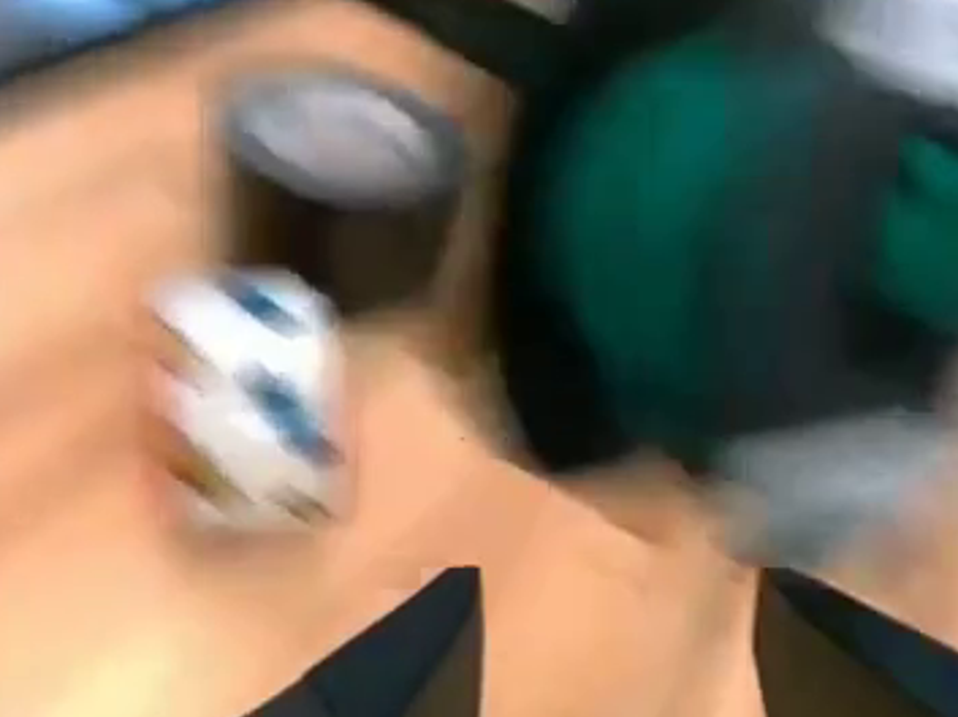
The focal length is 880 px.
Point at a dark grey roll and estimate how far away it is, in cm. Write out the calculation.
Position in the image: (340, 148)
Endpoints: (223, 151), (450, 227)
Size in pixels = √((450 - 223)² + (227 - 151)²) = 239 px
Physical size ≈ 10.8 cm
Distance from the camera = focal length × physical size / size in pixels = 880 × 10.8 / 239 = 39.8 cm
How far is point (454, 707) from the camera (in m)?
0.09
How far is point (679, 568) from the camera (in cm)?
38.2
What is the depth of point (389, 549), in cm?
35.3
